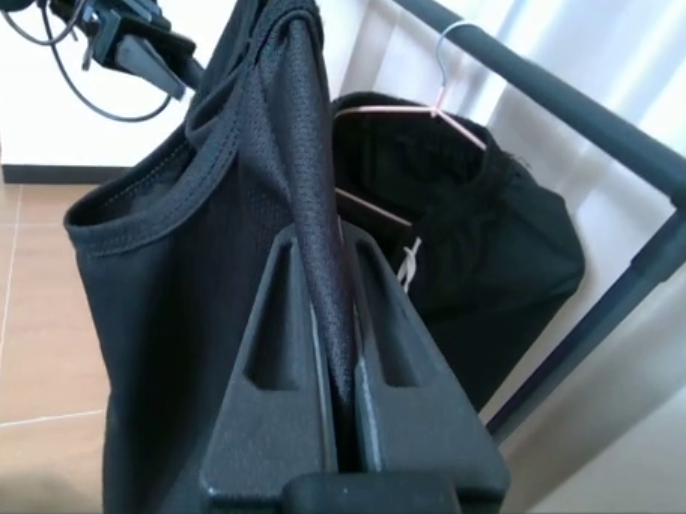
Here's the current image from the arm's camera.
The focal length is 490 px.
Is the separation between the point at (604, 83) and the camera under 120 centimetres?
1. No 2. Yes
2. Yes

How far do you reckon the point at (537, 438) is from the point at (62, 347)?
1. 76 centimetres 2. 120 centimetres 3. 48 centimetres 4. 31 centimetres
2. 120 centimetres

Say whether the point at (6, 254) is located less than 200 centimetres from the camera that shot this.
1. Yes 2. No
1. Yes

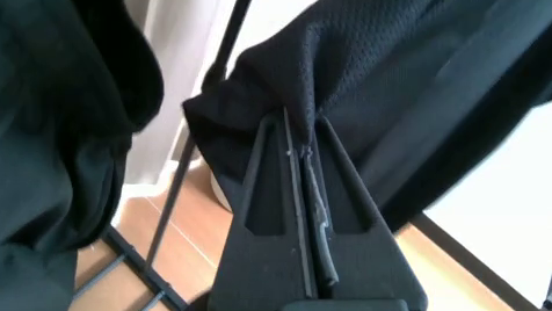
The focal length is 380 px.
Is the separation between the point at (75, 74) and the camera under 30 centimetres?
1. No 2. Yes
2. Yes

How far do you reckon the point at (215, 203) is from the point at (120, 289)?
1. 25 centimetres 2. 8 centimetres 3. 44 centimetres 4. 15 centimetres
3. 44 centimetres

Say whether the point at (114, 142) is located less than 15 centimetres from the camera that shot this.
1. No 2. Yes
1. No

